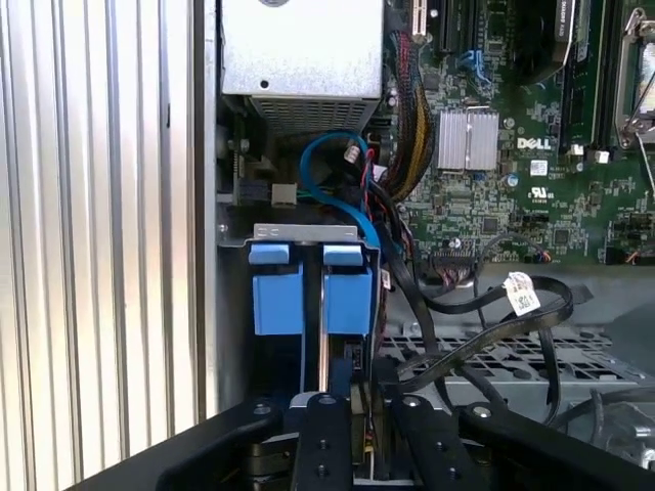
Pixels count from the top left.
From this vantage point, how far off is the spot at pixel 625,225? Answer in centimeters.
roughly 31.3 centimeters
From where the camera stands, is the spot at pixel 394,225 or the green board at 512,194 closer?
the spot at pixel 394,225
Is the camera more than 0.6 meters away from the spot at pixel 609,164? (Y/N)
N
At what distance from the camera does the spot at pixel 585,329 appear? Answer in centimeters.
roughly 33.2 centimeters
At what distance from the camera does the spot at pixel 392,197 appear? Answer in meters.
roughly 0.243 meters
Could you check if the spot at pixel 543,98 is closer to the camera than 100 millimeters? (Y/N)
N
